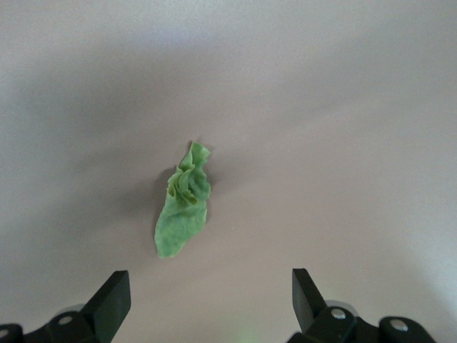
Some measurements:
[INFO] fingertips to the leaf at <181, 221>: 0.142m
